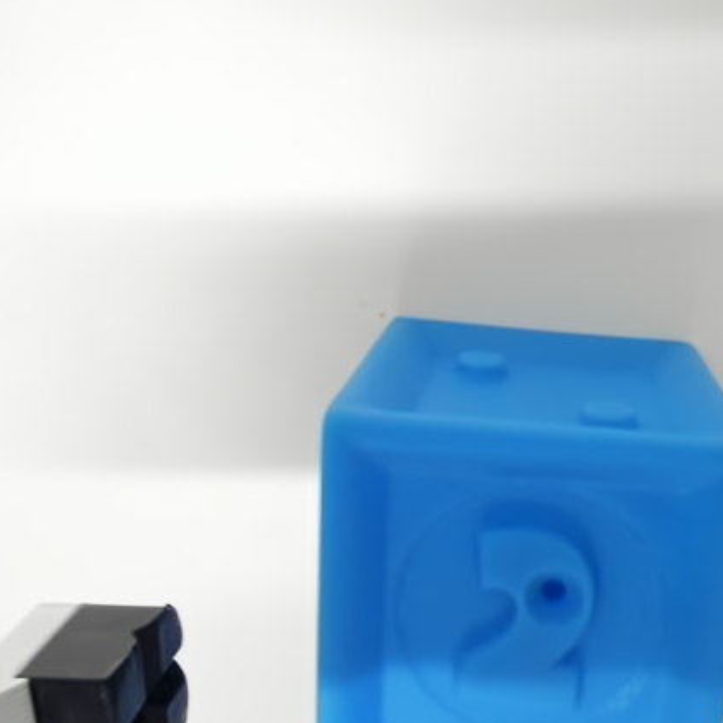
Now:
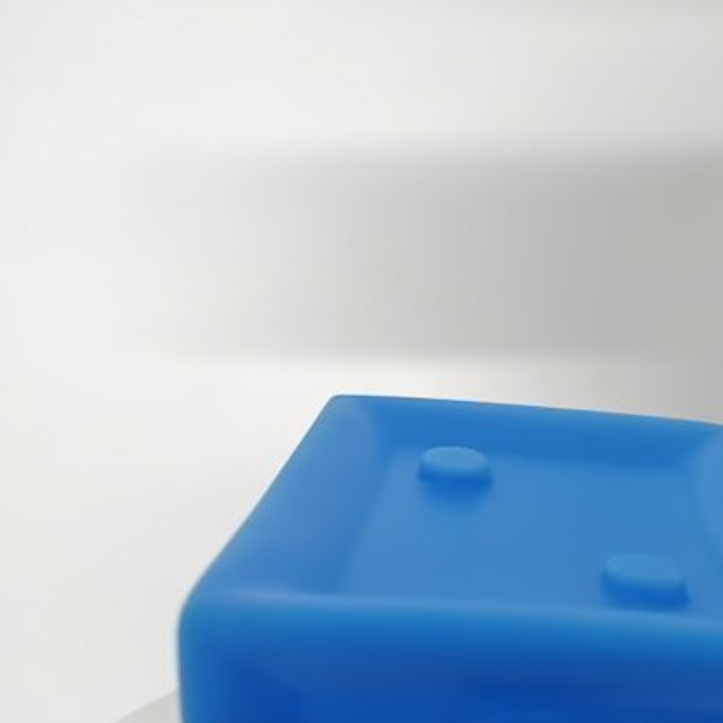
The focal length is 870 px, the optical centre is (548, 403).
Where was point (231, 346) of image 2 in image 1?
[148, 412]
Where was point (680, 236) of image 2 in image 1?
out of view
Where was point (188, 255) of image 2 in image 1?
[86, 290]
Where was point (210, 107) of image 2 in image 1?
[109, 86]
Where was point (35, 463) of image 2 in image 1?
out of view
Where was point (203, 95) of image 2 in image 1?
[99, 70]
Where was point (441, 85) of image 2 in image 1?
[430, 53]
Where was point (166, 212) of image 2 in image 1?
[53, 232]
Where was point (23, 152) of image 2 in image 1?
out of view
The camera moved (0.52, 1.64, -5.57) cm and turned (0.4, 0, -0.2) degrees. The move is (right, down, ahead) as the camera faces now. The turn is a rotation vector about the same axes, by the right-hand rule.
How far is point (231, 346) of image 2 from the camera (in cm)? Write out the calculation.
Match in image 1: (148, 412)
Lens distortion: small
Without the rotation = (148, 412) rotated by (-0.4, 0, 0.2) degrees = (148, 417)
Shift in x = 148 - 231 = -83 px
Pixels from centre = 148 - 548 = -400 px
Depth = (focal length × move right - pixels from centre × move ahead) / shift = (870 × 0.52 - (-400) × (-5.57)) / (-83) = (452.4 - 2228) / (-83) = -1775.6 / (-83) = 21.4 cm
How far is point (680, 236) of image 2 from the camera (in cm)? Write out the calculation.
Match in image 1: out of view, so can't triangulate
Estimated depth ≈ 20.6 cm
